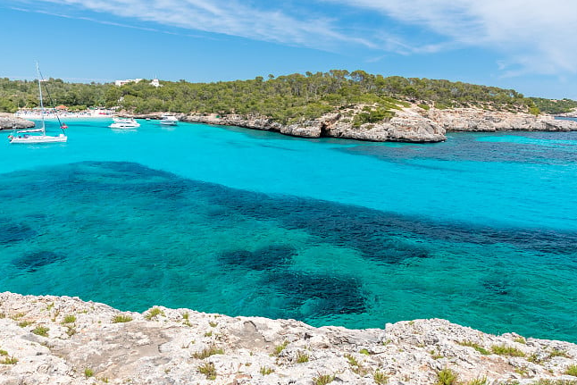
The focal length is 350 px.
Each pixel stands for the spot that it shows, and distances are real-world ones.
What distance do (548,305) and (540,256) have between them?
296 inches

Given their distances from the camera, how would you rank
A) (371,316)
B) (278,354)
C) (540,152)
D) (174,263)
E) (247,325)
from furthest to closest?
(540,152) → (174,263) → (371,316) → (247,325) → (278,354)

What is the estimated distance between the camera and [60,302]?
1477 centimetres

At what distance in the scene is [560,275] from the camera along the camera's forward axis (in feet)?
79.1

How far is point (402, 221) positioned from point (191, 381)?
27649 millimetres

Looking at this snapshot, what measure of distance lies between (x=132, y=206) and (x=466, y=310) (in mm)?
30199

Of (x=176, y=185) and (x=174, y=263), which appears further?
(x=176, y=185)

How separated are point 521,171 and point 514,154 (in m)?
21.8

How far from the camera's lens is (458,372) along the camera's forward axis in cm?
1021

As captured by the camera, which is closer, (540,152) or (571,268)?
(571,268)

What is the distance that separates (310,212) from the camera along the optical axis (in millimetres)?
35808

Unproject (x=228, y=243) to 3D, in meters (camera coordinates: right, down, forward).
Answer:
(-4.74, 3.97, 27.15)

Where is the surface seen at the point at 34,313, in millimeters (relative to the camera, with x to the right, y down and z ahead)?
(-10120, 4838, 13485)

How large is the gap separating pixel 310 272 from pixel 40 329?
1529 cm

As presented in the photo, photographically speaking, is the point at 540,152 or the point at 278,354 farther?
the point at 540,152

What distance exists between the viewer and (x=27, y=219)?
30029 millimetres

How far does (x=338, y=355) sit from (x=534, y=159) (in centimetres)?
7844

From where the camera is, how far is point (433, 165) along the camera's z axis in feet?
210

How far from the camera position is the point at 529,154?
258ft

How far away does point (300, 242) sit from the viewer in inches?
1099

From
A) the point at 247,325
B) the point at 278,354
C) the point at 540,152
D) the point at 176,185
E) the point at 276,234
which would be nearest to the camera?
the point at 278,354

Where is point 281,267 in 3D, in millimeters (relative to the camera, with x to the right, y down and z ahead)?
(-511, 5082, 23863)

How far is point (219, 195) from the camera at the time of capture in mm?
41253
